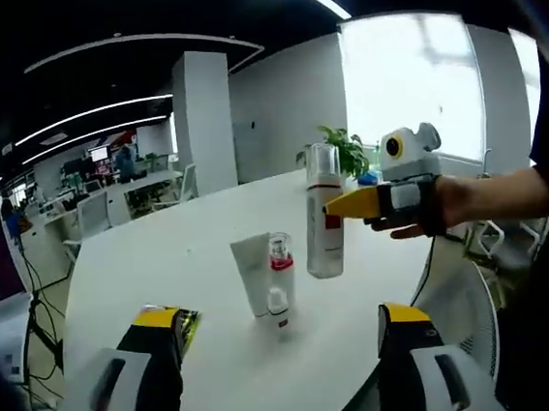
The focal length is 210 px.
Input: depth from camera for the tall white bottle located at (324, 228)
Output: The tall white bottle located at (324, 228) sits about 0.168 m away.
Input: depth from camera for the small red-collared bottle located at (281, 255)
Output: The small red-collared bottle located at (281, 255) sits about 0.319 m away.
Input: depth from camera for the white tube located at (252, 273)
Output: The white tube located at (252, 273) sits about 0.292 m away.
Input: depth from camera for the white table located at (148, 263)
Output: The white table located at (148, 263) sits about 0.547 m away.
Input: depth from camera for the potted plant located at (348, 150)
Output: The potted plant located at (348, 150) sits about 0.992 m away.
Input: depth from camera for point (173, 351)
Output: Point (173, 351) sits about 0.065 m away.
